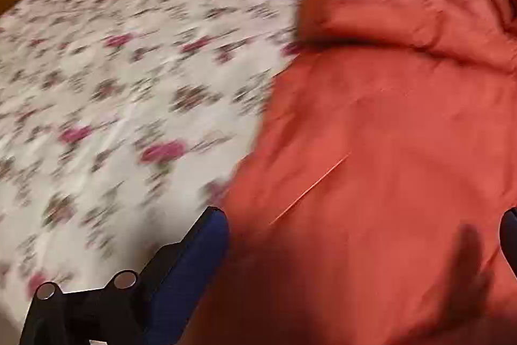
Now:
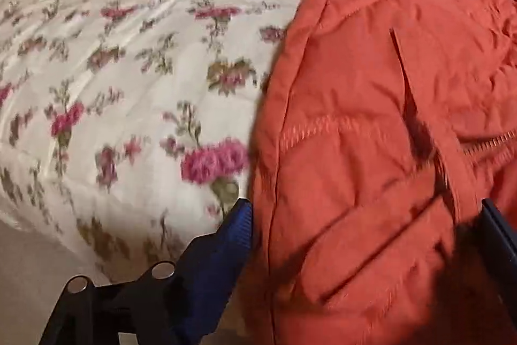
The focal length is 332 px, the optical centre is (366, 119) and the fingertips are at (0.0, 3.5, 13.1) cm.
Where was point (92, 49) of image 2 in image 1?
[49, 196]
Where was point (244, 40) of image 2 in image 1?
[184, 210]
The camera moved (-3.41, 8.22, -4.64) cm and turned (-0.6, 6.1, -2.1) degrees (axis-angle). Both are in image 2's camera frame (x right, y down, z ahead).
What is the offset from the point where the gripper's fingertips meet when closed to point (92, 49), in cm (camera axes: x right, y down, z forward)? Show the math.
In image 1: (49, 196)
Lens distortion: too large to triangulate
Depth ≈ 14.9 cm
Right of the camera ≈ -16.9 cm
Down from the camera ≈ -4.4 cm
From the fingertips = (right, down, depth) - fingertips = (-16.9, -4.4, 14.9) - (0.0, 3.5, 13.1) = (-16.9, -7.9, 1.8) cm
Between the fingers? no
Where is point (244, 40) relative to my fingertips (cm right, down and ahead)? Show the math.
In image 1: (184, 210)
Lens distortion: too large to triangulate
Depth ≈ 17.6 cm
Right of the camera ≈ -7.0 cm
Down from the camera ≈ -4.5 cm
From the fingertips = (right, down, depth) - fingertips = (-7.0, -4.5, 17.6) - (0.0, 3.5, 13.1) = (-7.0, -8.0, 4.5) cm
Between the fingers? no
